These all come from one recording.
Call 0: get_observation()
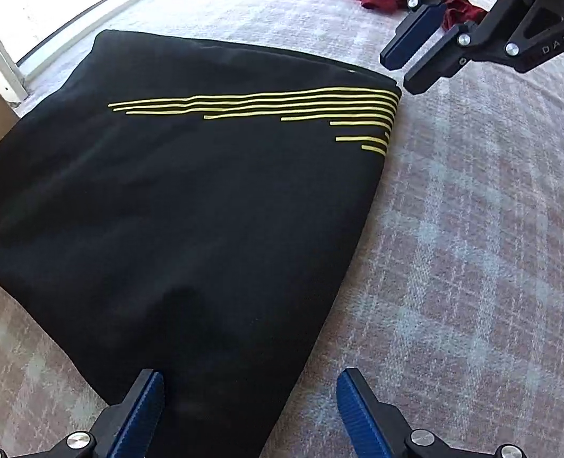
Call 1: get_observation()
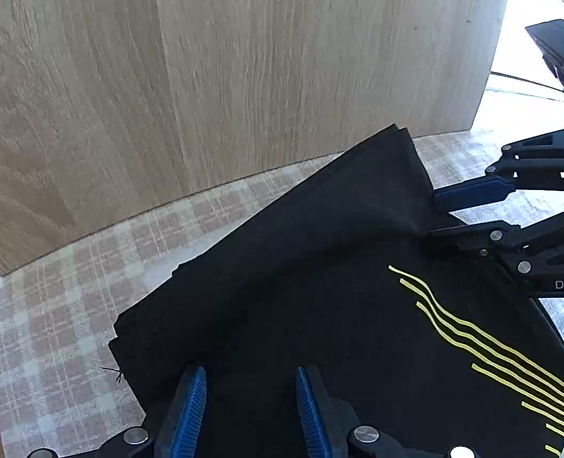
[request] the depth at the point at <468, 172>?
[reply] Depth: 303 mm.
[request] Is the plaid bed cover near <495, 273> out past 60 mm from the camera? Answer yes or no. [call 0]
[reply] yes
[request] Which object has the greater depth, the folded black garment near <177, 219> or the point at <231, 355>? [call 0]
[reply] The folded black garment near <177, 219> is the more distant one.
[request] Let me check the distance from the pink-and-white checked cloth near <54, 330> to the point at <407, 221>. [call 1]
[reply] Around 227 mm.
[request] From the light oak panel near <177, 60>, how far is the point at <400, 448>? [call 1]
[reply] About 202 mm, straight-line.
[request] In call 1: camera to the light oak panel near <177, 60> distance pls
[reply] About 164 mm.
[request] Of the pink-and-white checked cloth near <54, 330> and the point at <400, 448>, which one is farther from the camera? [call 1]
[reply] Farther: the pink-and-white checked cloth near <54, 330>
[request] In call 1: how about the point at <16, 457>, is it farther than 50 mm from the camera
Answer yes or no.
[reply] yes
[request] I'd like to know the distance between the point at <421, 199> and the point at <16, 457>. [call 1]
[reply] Best guess: 300 mm.
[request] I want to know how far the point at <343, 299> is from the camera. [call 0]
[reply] Approximately 124 mm.
